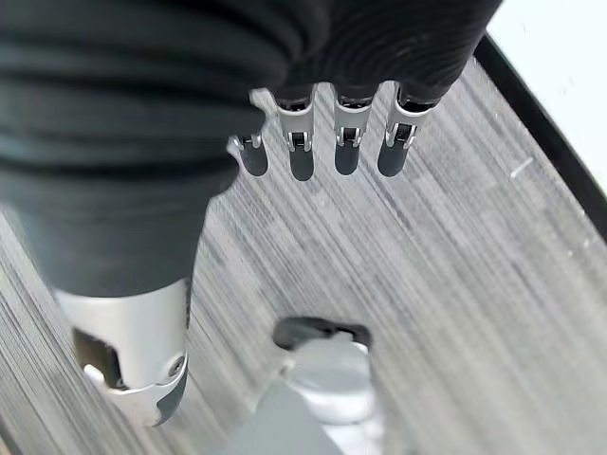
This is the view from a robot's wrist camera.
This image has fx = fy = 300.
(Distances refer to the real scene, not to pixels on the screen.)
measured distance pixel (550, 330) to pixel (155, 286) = 77 cm
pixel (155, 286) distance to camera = 6 cm
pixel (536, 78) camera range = 59 cm
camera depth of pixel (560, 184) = 61 cm
